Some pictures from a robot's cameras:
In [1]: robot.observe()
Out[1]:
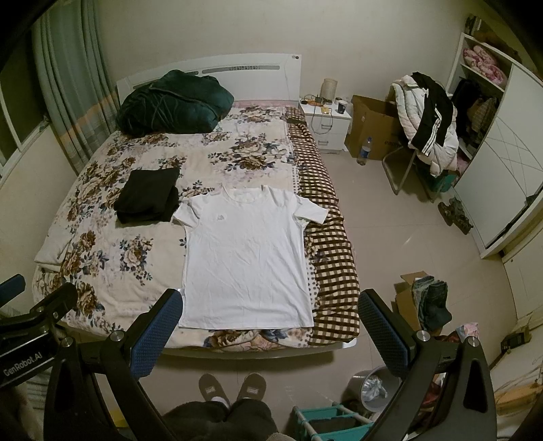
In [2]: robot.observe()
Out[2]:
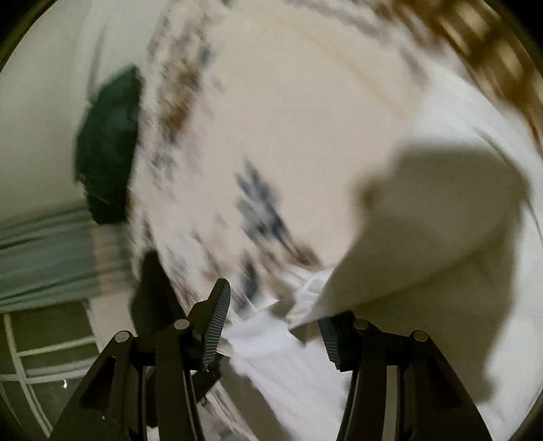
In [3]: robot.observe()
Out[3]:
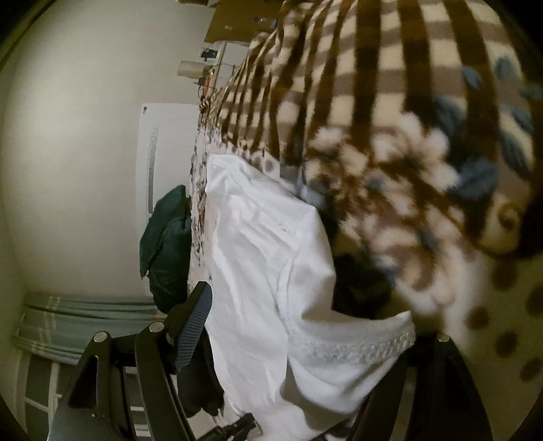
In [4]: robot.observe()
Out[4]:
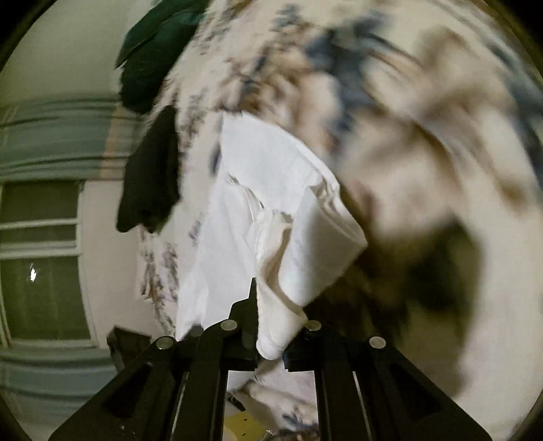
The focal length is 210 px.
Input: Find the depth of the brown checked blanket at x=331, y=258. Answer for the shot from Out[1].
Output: Around 780 millimeters
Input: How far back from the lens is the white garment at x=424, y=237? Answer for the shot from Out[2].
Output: Around 81 millimeters
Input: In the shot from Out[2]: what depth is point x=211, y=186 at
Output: Around 218 millimeters
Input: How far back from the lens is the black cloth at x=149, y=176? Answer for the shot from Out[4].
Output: Around 432 millimeters
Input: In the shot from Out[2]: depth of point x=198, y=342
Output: Around 71 millimeters
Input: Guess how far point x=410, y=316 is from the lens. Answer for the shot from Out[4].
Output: Around 107 millimeters
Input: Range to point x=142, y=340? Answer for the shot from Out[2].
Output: Around 67 millimeters
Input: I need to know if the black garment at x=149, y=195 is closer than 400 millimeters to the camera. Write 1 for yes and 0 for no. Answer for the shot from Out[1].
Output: 0
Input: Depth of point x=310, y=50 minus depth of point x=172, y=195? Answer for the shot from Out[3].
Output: Around -1151 millimeters
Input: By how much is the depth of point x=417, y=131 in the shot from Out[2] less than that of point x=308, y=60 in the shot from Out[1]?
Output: 1284 millimeters
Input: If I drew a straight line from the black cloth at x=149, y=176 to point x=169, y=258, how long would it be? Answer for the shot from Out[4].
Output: Around 243 millimeters
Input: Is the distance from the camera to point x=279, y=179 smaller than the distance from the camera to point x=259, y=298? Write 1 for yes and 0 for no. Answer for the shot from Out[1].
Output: 0
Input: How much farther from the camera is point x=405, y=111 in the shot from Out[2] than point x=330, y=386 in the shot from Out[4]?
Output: 25 millimeters
